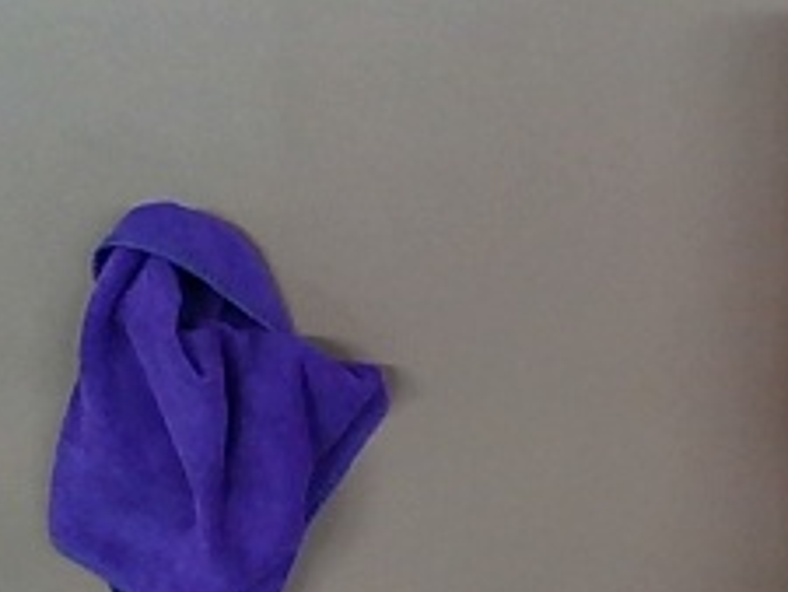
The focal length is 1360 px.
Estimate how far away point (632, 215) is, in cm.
57.7
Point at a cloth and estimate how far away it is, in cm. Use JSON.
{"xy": [211, 429], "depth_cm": 55.2}
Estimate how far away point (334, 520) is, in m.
0.619
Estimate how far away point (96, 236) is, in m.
0.585
